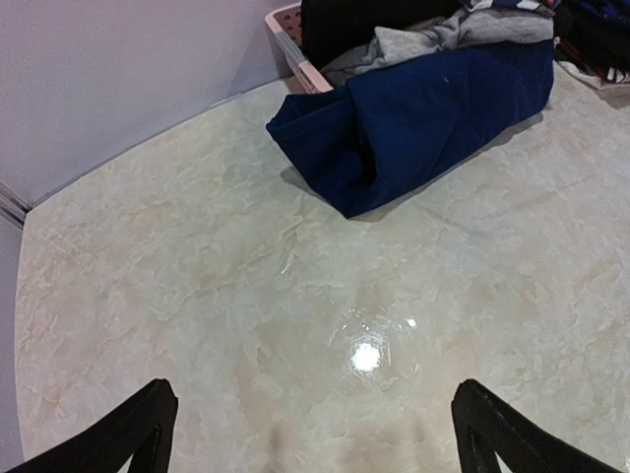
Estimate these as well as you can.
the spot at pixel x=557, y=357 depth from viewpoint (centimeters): 20.0
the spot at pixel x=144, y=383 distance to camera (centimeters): 24.3
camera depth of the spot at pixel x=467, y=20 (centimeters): 22.7
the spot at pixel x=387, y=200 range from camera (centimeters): 27.3
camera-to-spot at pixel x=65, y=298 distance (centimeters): 29.8
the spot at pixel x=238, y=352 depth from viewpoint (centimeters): 24.8
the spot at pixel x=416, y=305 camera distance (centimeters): 24.3
